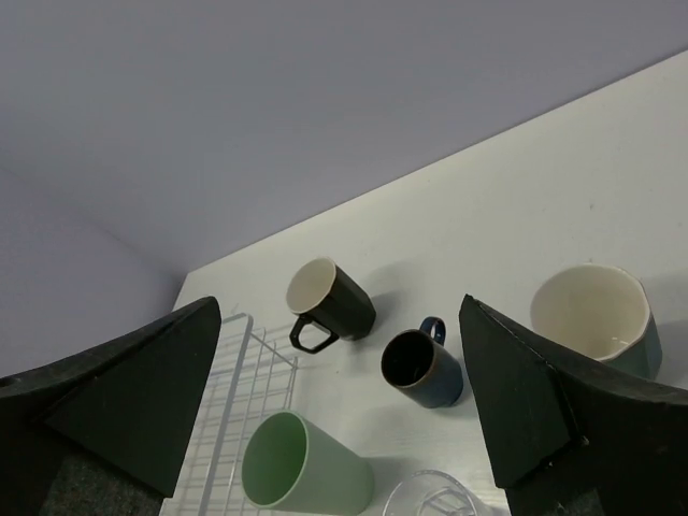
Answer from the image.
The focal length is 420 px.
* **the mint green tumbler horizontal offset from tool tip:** Left 2.4 cm.
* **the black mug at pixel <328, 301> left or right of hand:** Left.
